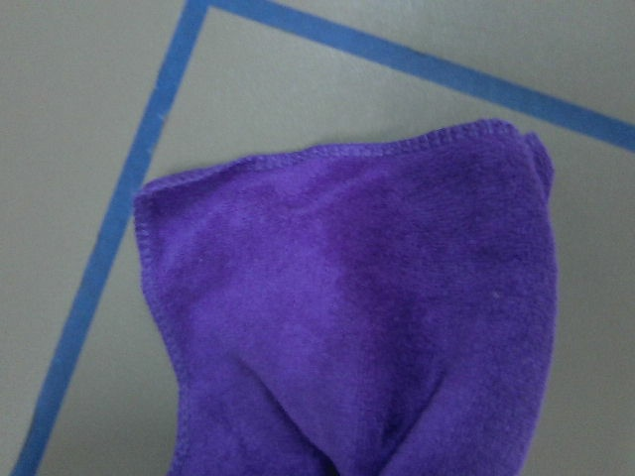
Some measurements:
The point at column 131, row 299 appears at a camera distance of eighteen centimetres.
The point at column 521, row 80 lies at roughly eighteen centimetres from the camera.
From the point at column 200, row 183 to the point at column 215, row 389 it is eight centimetres.
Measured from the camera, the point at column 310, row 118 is eighteen centimetres away.
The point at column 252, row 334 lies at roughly seventeen centimetres from the camera.
